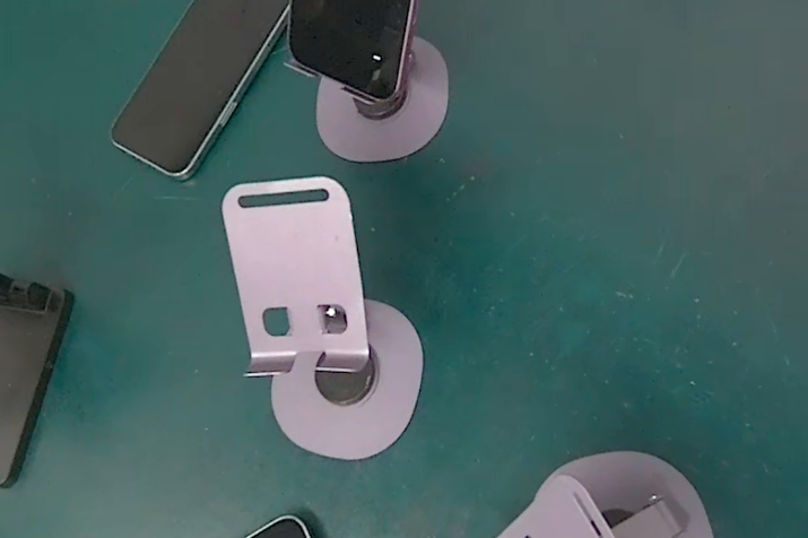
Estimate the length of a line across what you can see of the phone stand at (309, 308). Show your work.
Actual size ≈ 14.9 cm
Opposite edges: (247, 184), (381, 451)
Size in pixels = √((381 - 247)² + (451 - 184)²) = 299 px
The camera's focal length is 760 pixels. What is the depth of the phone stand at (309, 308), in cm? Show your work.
Distance = focal length · actual size / size in pixels = 760 · 14.9 / 299 = 37.9 cm
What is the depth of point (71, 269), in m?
0.482
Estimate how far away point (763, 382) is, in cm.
36.6
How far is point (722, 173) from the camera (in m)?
0.404
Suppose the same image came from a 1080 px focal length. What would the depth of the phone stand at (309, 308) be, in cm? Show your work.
Distance = focal length · actual size / size in pixels = 1080 · 14.9 / 299 = 53.8 cm
